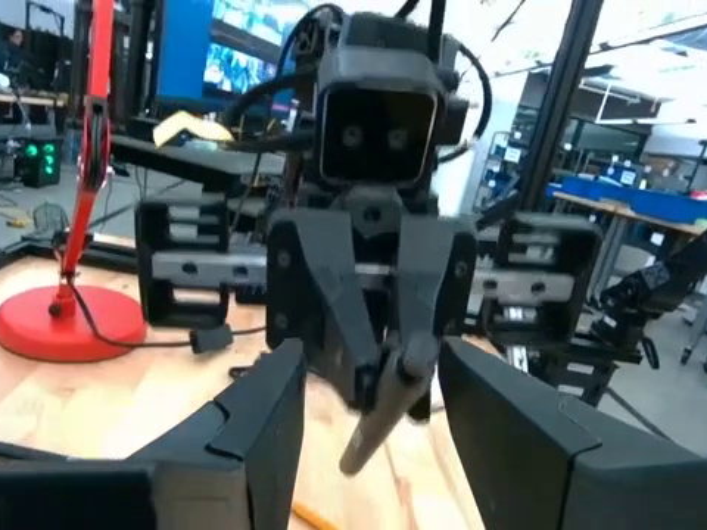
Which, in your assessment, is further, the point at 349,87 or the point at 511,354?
the point at 511,354

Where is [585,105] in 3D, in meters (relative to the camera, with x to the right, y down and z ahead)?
(2.730, -1.888, 5.801)

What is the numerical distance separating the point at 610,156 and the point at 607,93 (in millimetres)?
745

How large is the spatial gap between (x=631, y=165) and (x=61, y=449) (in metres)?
6.308

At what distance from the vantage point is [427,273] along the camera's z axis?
175 millimetres

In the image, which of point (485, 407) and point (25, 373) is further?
point (25, 373)

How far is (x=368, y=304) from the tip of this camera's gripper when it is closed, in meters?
0.071

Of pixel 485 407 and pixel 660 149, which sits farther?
pixel 660 149

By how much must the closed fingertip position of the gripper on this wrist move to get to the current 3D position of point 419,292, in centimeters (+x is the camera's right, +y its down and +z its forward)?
(2.0, -1.1, 6.1)

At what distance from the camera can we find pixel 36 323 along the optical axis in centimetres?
45.3

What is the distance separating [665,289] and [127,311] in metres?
0.798

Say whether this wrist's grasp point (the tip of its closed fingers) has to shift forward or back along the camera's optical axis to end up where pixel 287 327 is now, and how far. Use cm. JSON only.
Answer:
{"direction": "forward", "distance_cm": 6.9}

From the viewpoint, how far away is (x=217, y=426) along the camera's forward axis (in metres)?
0.065

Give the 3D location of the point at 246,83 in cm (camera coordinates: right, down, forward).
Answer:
(-32.8, -55.6, 144.3)

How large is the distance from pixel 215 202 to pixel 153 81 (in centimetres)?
110.2

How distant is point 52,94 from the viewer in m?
4.972

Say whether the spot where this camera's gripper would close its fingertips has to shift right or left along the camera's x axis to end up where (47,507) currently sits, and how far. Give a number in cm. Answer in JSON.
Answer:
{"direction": "left", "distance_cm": 2.7}

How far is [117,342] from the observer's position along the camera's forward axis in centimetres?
46.9

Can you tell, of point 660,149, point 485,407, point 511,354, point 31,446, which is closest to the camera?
point 485,407

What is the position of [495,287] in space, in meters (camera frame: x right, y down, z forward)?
(0.060, 0.010, 0.206)

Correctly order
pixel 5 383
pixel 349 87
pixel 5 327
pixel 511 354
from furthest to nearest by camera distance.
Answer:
1. pixel 511 354
2. pixel 5 327
3. pixel 5 383
4. pixel 349 87

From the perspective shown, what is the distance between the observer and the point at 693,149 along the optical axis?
537.7 centimetres

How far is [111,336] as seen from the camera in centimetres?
47.2

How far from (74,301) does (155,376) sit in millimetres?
119

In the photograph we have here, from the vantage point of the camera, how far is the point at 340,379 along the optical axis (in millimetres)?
140

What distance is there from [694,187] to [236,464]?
650.2cm

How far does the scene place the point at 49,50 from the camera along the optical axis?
4882 millimetres
